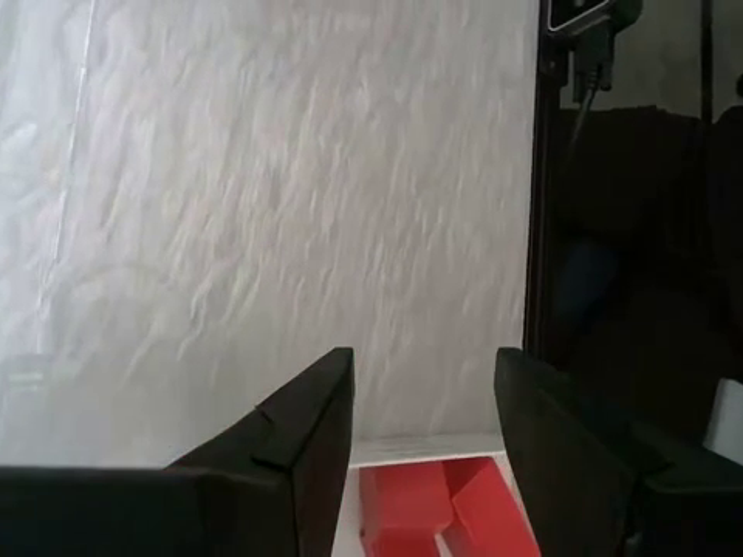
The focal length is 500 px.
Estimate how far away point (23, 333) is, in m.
0.181
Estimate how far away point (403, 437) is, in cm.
24.8
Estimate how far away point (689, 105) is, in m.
1.781
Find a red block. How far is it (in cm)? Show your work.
Position in the image: (401, 489)
Edge pixels: (363, 504), (449, 497)
Span in pixels = √((449 − 363)² + (504 − 497)²) = 86 px
Physical span ≈ 3.5 cm
Depth = focal length × physical span ÷ span in pixels = 500 × 3.5 ÷ 86 = 20.3 cm
